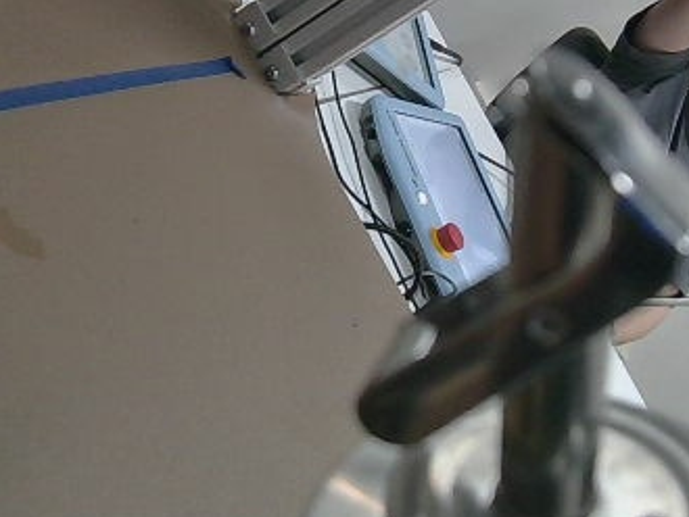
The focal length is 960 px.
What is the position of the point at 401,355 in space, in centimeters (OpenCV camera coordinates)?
(1.0, 1.6, 16.3)

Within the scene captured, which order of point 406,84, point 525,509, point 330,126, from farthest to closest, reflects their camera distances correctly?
point 406,84, point 330,126, point 525,509

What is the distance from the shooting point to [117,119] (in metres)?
0.515

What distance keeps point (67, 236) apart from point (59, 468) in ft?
0.360

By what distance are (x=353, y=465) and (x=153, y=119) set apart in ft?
1.204

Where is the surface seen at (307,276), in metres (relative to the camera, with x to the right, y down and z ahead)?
(-0.022, 0.011, 0.597)

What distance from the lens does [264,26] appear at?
2.091 ft

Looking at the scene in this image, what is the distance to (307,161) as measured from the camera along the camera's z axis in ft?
2.151

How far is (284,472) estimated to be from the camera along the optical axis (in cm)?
50.2

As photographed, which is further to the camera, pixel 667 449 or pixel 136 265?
pixel 136 265

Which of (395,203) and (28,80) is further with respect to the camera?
(395,203)

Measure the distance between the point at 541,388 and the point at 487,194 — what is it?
3.211 ft

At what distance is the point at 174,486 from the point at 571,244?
1.106ft

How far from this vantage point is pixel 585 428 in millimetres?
156

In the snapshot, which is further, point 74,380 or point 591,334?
point 74,380

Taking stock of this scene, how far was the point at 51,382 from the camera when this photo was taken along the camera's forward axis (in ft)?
1.346

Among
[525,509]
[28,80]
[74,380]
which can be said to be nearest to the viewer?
[525,509]

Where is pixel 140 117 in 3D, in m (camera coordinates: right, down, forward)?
(-0.109, -0.076, 0.532)

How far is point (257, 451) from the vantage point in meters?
0.493

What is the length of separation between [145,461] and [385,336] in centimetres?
23.8

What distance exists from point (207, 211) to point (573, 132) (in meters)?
0.426

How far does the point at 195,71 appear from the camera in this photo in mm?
593

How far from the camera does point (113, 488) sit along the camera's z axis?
1.353 feet
